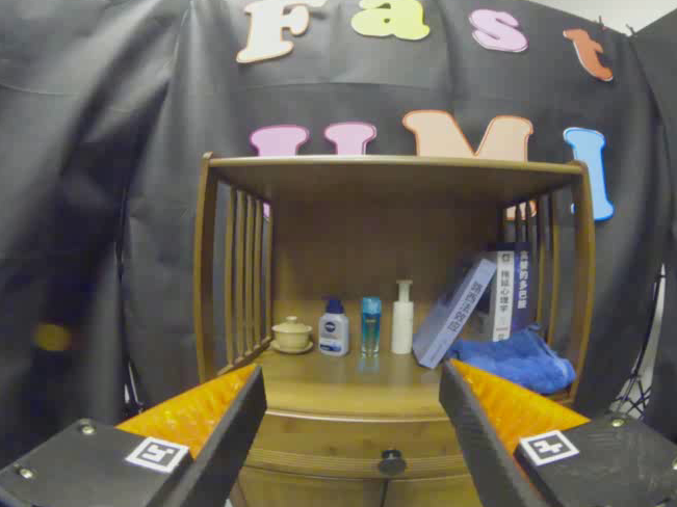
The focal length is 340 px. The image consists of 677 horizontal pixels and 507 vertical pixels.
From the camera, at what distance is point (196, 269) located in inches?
16.98

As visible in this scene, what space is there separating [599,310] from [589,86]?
83.8 cm

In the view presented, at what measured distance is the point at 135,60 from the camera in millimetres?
640

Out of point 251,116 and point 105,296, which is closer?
point 105,296

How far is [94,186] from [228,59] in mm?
575

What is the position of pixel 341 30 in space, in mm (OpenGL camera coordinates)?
(-1, 774, -824)

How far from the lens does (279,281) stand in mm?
776

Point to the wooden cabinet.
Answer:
(362, 496)

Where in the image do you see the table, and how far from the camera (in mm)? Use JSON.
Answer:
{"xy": [346, 381], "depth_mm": 534}

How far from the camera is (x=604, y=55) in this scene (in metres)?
0.770

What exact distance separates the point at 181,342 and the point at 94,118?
642mm

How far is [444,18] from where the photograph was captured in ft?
2.698

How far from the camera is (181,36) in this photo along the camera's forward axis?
758 millimetres

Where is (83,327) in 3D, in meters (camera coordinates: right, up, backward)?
(-0.595, -0.205, -0.612)

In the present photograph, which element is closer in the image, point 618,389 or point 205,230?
point 205,230

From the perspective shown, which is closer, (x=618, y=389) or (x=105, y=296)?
(x=105, y=296)

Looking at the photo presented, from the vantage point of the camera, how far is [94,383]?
1.969 ft

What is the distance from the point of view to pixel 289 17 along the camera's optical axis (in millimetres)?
821

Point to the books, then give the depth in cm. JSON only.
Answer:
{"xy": [502, 296], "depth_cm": 56.8}

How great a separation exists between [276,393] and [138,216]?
22.78 inches
